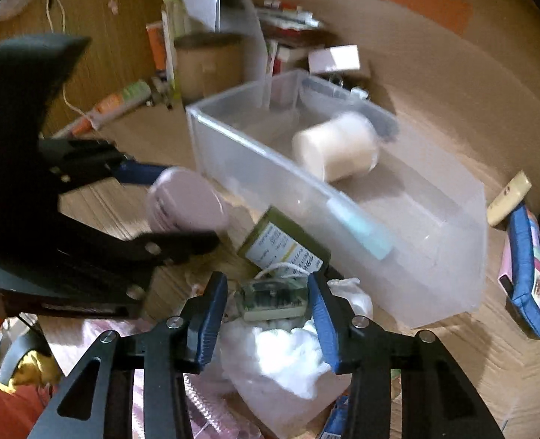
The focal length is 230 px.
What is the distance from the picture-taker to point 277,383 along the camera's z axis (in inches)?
3.41

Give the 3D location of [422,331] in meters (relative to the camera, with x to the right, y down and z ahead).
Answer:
(0.058, 0.042, 0.065)

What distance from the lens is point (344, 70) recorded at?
0.24 metres

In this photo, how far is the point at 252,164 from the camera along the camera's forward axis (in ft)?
0.52

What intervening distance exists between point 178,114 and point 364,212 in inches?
11.79

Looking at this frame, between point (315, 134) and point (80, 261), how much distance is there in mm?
194

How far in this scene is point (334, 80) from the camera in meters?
0.26

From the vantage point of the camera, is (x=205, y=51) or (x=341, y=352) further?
(x=205, y=51)

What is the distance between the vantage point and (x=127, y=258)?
9.0cm

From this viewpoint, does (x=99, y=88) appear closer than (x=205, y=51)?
No

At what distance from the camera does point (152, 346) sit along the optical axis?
0.196 ft

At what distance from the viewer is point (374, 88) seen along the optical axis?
0.29 meters

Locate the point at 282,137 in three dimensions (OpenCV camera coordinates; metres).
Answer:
(0.016, -0.102, 0.275)

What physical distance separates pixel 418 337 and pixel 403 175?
0.22m

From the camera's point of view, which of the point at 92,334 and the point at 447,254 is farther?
the point at 447,254

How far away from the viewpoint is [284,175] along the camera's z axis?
0.14 metres

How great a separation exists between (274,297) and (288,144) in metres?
0.20

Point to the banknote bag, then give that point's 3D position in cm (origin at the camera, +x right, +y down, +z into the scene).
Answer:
(270, 298), at (0.0, 4.0, 11.0)
